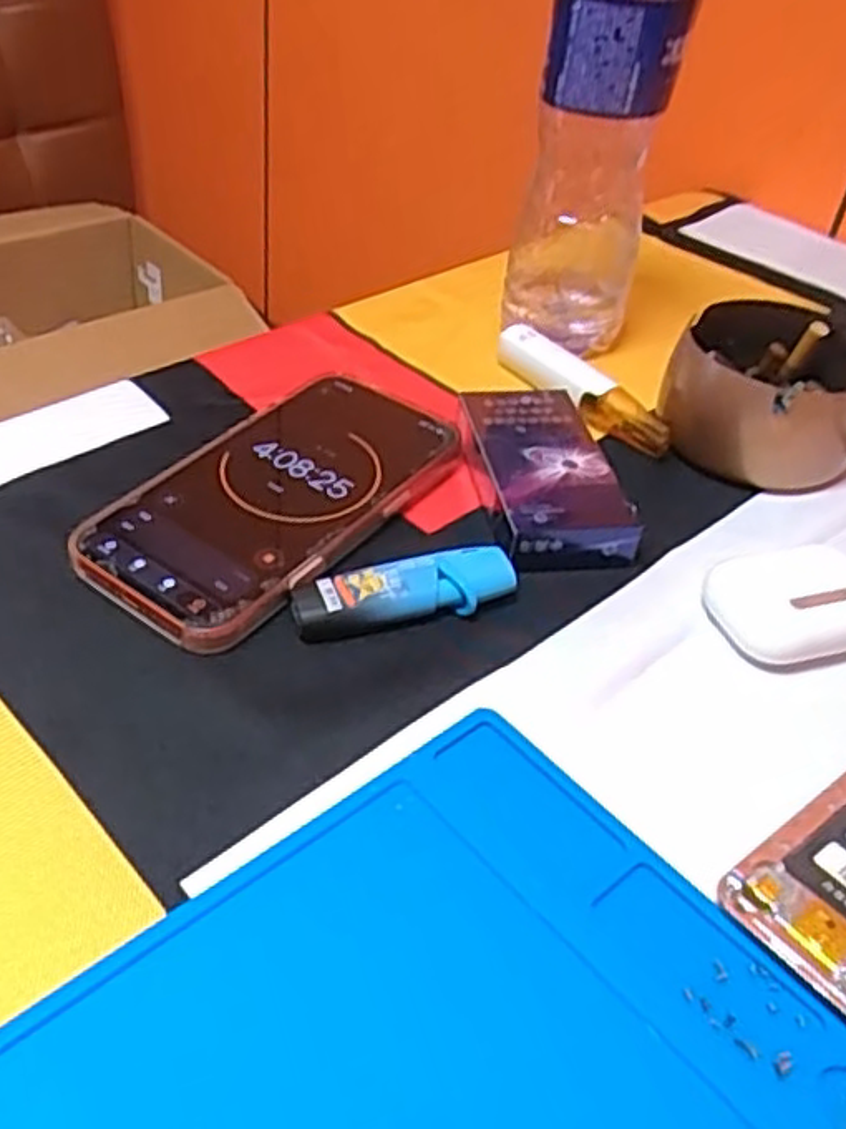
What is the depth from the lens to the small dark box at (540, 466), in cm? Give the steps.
Edges: (498, 391), (590, 563)
Actual span across the line of sight ≈ 8.2 cm
Span in the image = √((590 - 498)² + (563 - 391)²) = 195 px
Focal length ≈ 980 px
Distance = focal length · actual span / span in the image = 980 · 8.2 / 195 = 41.2 cm
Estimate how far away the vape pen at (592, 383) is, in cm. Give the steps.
Edges: (500, 334), (668, 448)
Actual span across the line of sight ≈ 9.7 cm
Span in the image = √((668 - 500)² + (448 - 334)²) = 203 px
Distance = focal length · actual span / span in the image = 980 · 9.7 / 203 = 46.8 cm
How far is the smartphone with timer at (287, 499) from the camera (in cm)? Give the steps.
Edges: (125, 612), (425, 412)
Actual span across the line of sight ≈ 14.8 cm
Span in the image = √((425 - 125)² + (612 - 412)²) = 361 px
Distance = focal length · actual span / span in the image = 980 · 14.8 / 361 = 40.2 cm
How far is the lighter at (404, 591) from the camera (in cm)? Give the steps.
Edges: (292, 612), (517, 575)
Actual span across the line of sight ≈ 8.4 cm
Span in the image = √((517 - 292)² + (612 - 575)²) = 228 px
Distance = focal length · actual span / span in the image = 980 · 8.4 / 228 = 36.1 cm
